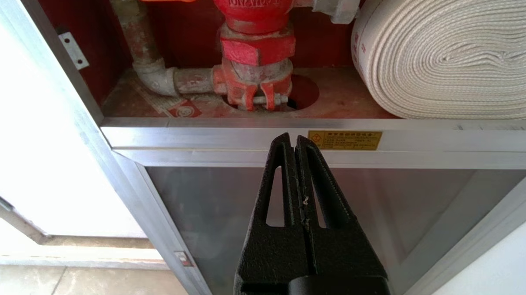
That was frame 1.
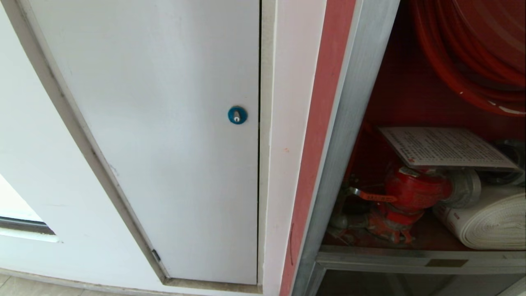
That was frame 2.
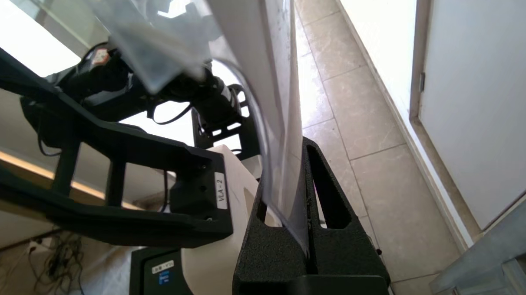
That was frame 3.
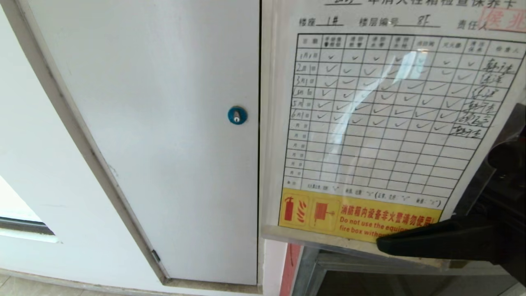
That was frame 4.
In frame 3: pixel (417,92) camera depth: 1100 millimeters.
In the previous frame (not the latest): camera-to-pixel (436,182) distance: 1144 millimeters.
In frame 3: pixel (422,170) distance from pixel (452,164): 269 millimeters.
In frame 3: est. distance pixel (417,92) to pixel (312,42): 1102 millimeters.
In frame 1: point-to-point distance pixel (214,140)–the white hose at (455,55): 304 millimeters.
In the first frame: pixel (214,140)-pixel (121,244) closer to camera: Pixel (214,140).
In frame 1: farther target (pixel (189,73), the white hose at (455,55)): Pixel (189,73).
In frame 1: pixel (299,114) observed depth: 377 millimeters.
